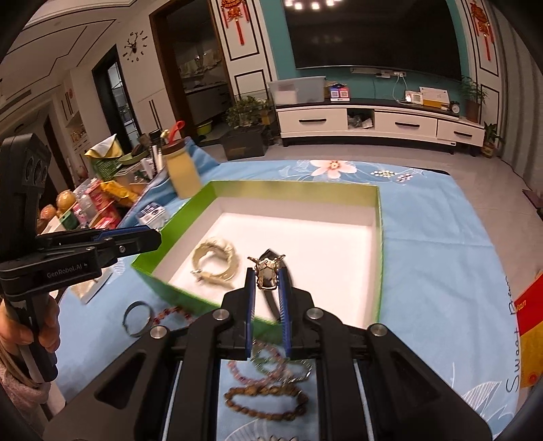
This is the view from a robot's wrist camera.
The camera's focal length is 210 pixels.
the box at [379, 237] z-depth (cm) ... 19.3
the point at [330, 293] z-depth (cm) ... 22.7
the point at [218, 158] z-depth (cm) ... 199.9
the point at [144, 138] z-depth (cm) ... 51.3
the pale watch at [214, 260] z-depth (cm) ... 30.1
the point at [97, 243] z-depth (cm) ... 10.9
